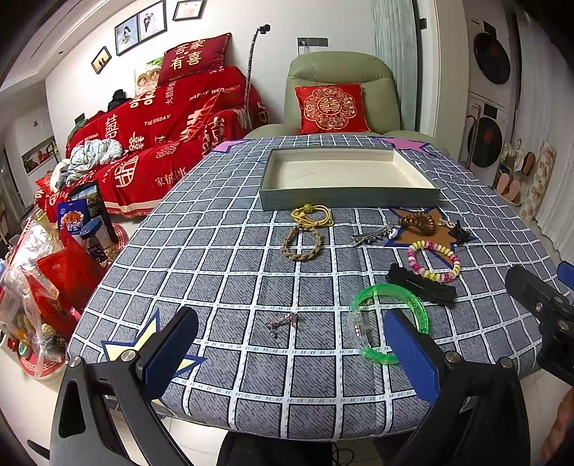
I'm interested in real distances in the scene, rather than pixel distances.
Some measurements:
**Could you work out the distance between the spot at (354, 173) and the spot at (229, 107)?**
43.9 in.

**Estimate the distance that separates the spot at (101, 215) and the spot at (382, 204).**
33.3 in.

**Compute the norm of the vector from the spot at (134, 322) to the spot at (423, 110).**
68.5 in.

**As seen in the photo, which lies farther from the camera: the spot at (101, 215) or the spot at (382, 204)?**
The spot at (101, 215).

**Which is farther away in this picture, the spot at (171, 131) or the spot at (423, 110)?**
The spot at (171, 131).

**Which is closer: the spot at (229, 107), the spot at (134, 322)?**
The spot at (134, 322).

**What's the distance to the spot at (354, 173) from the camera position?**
16.2 in.

